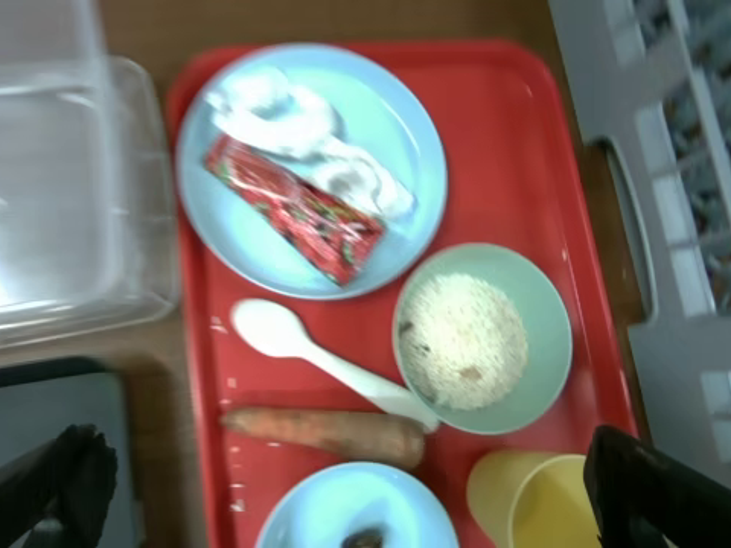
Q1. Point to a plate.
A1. (x=418, y=137)

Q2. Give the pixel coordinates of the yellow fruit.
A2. I can't answer that: there isn't a yellow fruit in the photo.

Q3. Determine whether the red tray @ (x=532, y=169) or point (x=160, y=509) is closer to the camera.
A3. Point (x=160, y=509)

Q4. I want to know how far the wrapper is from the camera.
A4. 334 mm

